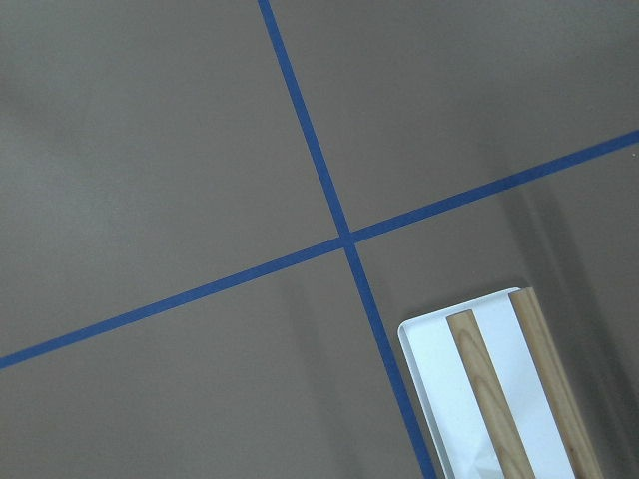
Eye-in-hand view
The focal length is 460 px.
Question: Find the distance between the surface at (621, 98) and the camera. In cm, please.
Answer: 38.6

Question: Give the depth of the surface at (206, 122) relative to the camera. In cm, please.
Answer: 44.0

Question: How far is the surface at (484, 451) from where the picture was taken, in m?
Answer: 0.363

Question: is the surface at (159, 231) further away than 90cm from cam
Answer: No.

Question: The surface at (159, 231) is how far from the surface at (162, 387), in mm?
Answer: 142

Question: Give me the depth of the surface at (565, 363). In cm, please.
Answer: 36.6

